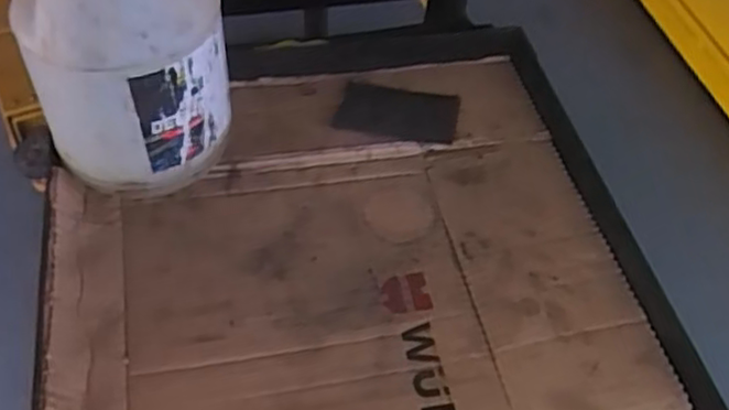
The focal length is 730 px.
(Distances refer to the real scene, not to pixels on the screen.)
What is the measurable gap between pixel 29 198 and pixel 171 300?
125.0 centimetres

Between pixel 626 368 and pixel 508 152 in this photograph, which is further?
pixel 508 152

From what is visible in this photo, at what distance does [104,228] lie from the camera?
0.594 metres

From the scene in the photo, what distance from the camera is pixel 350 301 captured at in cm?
57.3

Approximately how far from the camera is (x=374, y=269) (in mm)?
595

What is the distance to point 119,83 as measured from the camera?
0.505 meters

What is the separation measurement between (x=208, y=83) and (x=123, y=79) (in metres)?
0.066

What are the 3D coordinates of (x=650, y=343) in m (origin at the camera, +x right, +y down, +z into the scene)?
(0.215, 0.104, 0.551)

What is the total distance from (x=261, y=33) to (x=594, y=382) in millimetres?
501

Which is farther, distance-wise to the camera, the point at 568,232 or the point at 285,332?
the point at 568,232

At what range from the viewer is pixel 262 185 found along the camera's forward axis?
0.638 m

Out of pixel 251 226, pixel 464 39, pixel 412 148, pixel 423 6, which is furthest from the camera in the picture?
pixel 423 6

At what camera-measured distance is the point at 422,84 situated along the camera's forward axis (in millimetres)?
719

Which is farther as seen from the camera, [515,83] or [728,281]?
[728,281]

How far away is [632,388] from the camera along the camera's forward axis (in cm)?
52.8

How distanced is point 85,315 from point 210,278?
9.5 centimetres

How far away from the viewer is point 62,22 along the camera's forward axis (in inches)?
18.91

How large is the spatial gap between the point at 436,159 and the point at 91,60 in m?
0.310

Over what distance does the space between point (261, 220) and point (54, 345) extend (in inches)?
7.37

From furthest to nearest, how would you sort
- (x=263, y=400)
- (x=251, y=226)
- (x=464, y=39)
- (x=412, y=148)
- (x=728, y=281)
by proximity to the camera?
1. (x=728, y=281)
2. (x=464, y=39)
3. (x=412, y=148)
4. (x=251, y=226)
5. (x=263, y=400)

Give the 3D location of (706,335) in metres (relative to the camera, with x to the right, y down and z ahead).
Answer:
(0.810, 0.309, 1.732)

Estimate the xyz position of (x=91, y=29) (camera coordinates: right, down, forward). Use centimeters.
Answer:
(-18.1, -11.7, 48.5)

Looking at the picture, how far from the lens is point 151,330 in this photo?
543mm
